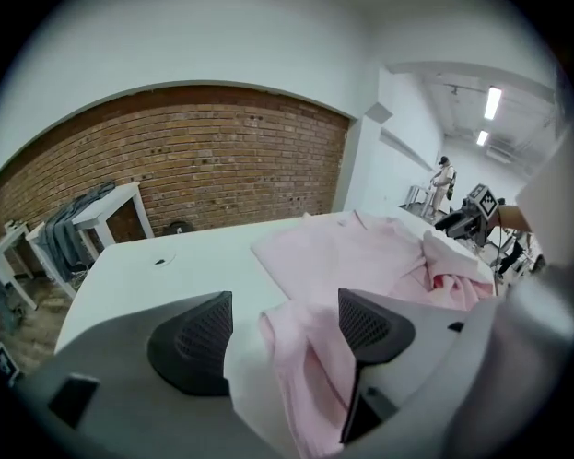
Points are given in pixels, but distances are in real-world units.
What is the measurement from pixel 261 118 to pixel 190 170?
2.333 feet

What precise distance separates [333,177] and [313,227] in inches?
59.73

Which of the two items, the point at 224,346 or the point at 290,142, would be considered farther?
the point at 290,142

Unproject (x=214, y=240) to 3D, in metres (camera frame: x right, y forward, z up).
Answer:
(-0.159, 0.282, -0.024)

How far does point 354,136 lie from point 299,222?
159.7cm

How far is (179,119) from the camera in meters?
0.675

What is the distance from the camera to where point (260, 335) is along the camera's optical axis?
0.468ft

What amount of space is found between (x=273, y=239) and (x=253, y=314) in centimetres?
16.3

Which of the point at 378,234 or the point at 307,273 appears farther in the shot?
the point at 378,234

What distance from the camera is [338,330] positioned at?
143 mm

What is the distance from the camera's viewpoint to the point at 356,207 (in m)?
1.842

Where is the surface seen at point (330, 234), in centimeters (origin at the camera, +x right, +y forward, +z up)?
(10.7, 33.6, -1.3)

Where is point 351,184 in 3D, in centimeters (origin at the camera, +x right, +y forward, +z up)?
(79.1, 157.2, 54.5)

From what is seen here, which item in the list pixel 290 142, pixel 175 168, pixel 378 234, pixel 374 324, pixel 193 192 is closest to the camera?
pixel 374 324

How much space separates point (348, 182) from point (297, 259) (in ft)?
5.379

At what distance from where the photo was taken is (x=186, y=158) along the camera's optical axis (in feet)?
2.780

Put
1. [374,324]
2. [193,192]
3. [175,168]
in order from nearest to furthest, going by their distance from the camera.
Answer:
[374,324] → [175,168] → [193,192]

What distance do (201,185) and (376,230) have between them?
1.217 m

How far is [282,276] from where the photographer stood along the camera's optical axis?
214 millimetres

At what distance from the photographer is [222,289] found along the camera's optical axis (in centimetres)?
18.8

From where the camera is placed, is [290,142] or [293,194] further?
[293,194]

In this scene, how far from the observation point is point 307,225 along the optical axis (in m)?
0.363

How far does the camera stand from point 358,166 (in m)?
1.477
